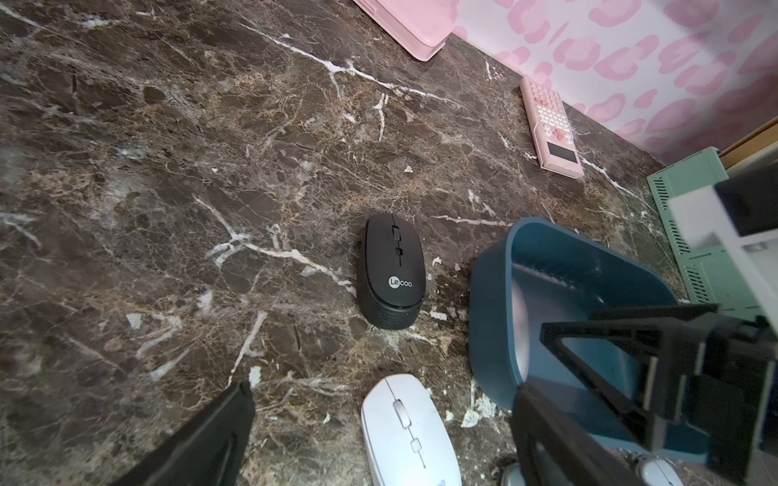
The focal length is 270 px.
The distance from the gripper fingertips to the white mouse @ [411, 456] is what (centimetres)?
11.9 centimetres.

The black mouse @ [390, 265]: how far in front of the fingers, along the direction the hand points (centimetres)?
12.7 centimetres.

is it lined up with the black mouse @ [390, 265] within 1 centimetre or not
Yes or no?
No.

